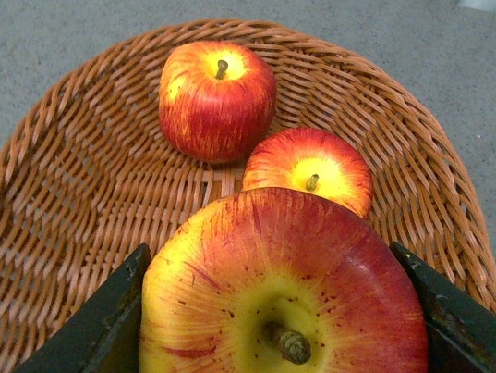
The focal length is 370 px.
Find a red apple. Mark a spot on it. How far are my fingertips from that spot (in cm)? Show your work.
Where the fingertips would meet: at (261, 249), depth ~ 10.2 cm
Red apple: at (275, 249), depth ~ 7.6 cm
Ahead = object depth - fingertip depth = 7.6 - 10.2 = -2.6 cm
Right of the fingertips ~ 0.1 cm
Down from the fingertips ~ -0.5 cm
Total distance = sqrt(ahead**2 + right**2 + down**2) = sqrt((-2.6)**2 + 0.1**2 + (-0.5)**2) = 2.6 cm
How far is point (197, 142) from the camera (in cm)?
20.7
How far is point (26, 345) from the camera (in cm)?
17.5
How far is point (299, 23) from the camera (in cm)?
37.3
